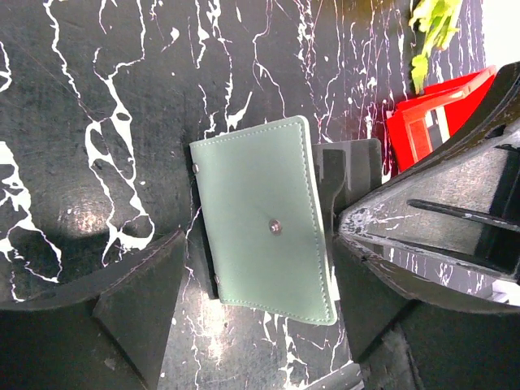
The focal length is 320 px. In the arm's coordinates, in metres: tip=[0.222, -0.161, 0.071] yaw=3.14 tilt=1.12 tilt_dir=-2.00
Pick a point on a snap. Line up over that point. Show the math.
Snap: pixel (275, 227)
Spot straight below the gripper: (190, 235)
Gap right in the image ≈ 0.017 m
Gap up in the image ≈ 0.005 m
Image right, in the arm's axes = (cos(yaw), sin(yaw)) = (cos(3.14), sin(3.14)) = (-1.000, 0.002)
Image up, in the arm's axes = (-sin(yaw), cos(yaw)) = (-0.002, -1.000)
Move = gap right · image right + gap up · image up = 0.017 · (-1.000, 0.002) + 0.005 · (-0.002, -1.000) = (-0.017, -0.005) m
New position = tip + move = (0.222, -0.161) + (-0.017, -0.005) = (0.205, -0.166) m
Length of the move = √((-0.017)² + (-0.005)²) = 0.018 m
Lined up already (within 0.02 m)? 0.018 < 0.02, so yes
